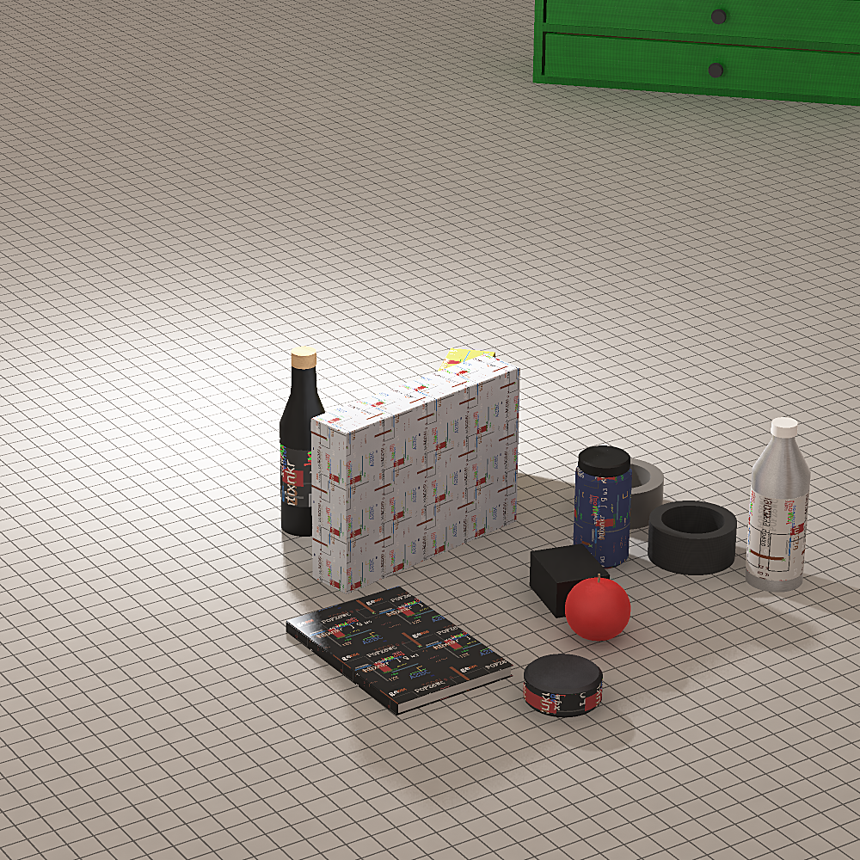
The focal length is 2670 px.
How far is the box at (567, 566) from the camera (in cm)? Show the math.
True span: about 7.8 cm
Edges: (536, 593), (587, 550)
Span in pixels = sqrt((587 - 536)^2 + (593 - 550)^2) = 67 px
Distance from the camera = focal length * true span / span in pixels = 2670 * 7.8 / 67 = 310.8 cm
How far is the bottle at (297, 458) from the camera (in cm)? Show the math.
True span: about 23.6 cm
Edges: (289, 533), (310, 348)
Span in pixels = sqrt((310 - 289)^2 + (533 - 348)^2) = 186 px
Distance from the camera = focal length * true span / span in pixels = 2670 * 23.6 / 186 = 338.8 cm
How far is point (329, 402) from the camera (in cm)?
361.1
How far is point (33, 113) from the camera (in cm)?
477.6
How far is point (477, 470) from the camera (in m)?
3.20
